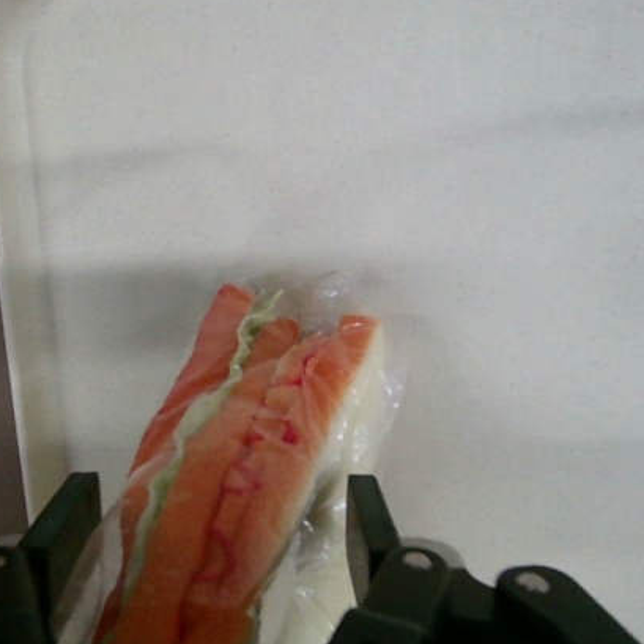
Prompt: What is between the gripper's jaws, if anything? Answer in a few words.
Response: A plastic-wrapped hot dog or sandwich

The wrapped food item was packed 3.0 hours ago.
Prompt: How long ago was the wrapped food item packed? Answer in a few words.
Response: 3.0 hours ago

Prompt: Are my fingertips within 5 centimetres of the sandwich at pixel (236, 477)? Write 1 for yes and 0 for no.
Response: 1

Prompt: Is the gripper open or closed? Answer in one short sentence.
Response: The gripper is open.

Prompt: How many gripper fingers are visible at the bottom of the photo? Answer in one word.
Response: Two

